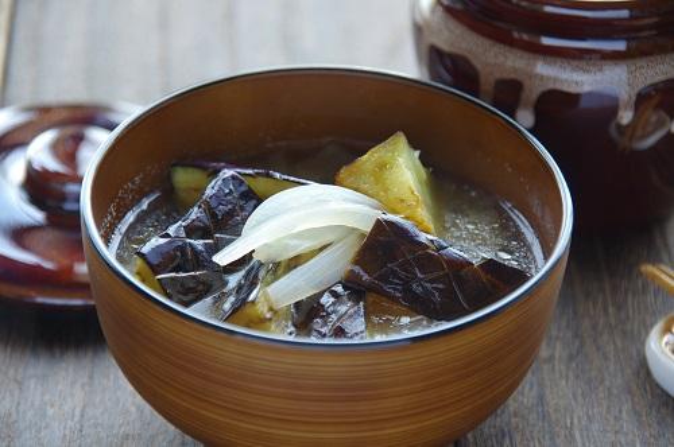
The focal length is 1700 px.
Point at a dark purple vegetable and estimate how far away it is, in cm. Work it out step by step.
Location: (426, 272)
Edges: (356, 253), (508, 291)
Size in pixels = √((508 − 356)² + (291 − 253)²) = 157 px
Actual size ≈ 3.7 cm
Depth = focal length × actual size / size in pixels = 1700 × 3.7 / 157 = 40.1 cm
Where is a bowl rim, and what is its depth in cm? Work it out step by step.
Location: (326, 344)
Edges: (80, 206), (569, 226)
Size in pixels = √((569 − 80)² + (226 − 206)²) = 489 px
Actual size ≈ 11.2 cm
Depth = focal length × actual size / size in pixels = 1700 × 11.2 / 489 = 38.9 cm
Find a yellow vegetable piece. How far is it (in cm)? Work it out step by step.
Location: (392, 181)
Edges: (361, 156), (434, 226)
Size in pixels = √((434 − 361)² + (226 − 156)²) = 101 px
Actual size ≈ 2.6 cm
Depth = focal length × actual size / size in pixels = 1700 × 2.6 / 101 = 43.8 cm
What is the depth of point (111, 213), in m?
0.440
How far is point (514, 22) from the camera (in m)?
0.476
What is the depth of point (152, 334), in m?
0.379
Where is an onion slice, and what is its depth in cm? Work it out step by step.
Location: (298, 225)
Edges: (213, 256), (382, 212)
Size in pixels = √((382 − 213)² + (256 − 212)²) = 175 px
Actual size ≈ 4.2 cm
Depth = focal length × actual size / size in pixels = 1700 × 4.2 / 175 = 40.8 cm
